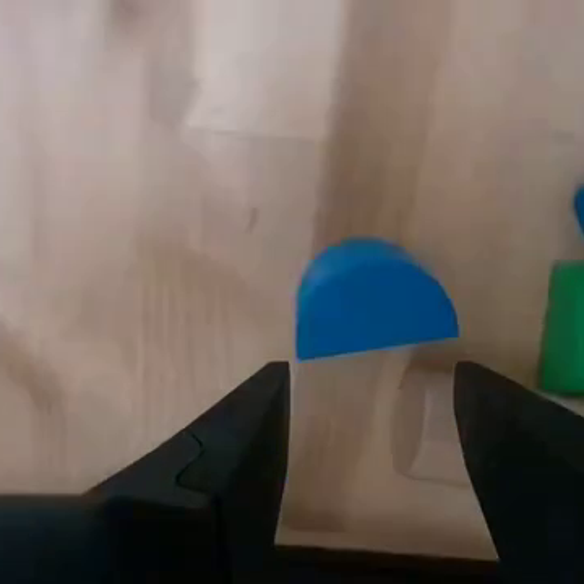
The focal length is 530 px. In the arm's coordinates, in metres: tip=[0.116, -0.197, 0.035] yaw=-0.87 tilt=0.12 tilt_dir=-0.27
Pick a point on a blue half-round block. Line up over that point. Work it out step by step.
Blue half-round block: pixel (373, 305)
Where the gripper would land: (355, 358)
Offset right in the image ≈ 0.004 m
Offset up in the image ≈ 0.012 m
Image right, in the arm's axes = (cos(yaw), sin(yaw)) = (cos(-0.87), sin(-0.87)) = (0.645, -0.764)
Image up, in the arm's axes = (-sin(yaw), cos(yaw)) = (0.764, 0.645)
Move = offset right × image right + offset up × image up = 0.004 × (0.645, -0.764) + 0.012 × (0.764, 0.645) = (0.012, 0.005) m
Target = tip + move = (0.116, -0.197) + (0.012, 0.005) = (0.128, -0.192) m
Length of the move = √(0.012² + 0.005²) = 0.013 m
Lined up to begin with (within 0.02 m)? 0.013 < 0.02, so yes
